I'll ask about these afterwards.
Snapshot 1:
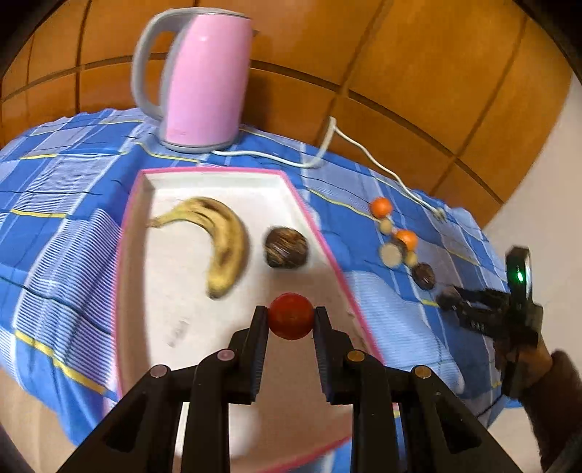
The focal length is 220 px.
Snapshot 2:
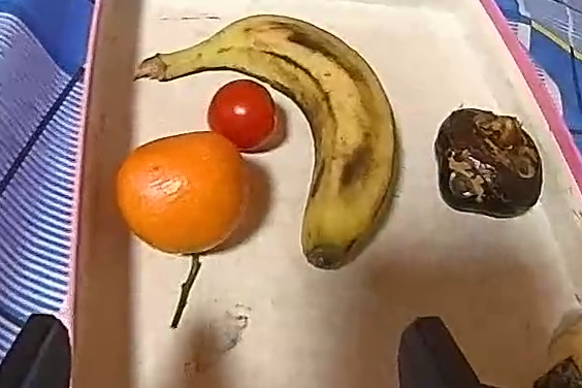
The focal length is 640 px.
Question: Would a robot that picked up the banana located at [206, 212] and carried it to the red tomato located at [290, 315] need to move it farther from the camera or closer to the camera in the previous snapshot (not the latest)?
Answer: closer

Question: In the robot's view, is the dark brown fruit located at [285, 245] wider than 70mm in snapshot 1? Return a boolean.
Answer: false

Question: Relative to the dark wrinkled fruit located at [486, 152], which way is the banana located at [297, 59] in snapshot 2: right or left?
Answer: left

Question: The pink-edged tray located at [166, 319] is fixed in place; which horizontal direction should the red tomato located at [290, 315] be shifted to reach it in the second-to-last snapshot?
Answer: left

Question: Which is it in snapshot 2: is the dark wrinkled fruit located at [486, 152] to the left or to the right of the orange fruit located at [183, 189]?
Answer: right

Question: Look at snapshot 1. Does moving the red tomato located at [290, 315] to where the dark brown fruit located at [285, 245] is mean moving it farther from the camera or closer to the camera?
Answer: farther

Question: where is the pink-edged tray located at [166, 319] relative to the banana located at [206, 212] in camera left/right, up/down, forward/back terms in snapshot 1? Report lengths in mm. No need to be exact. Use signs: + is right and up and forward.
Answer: -16, -91, -54

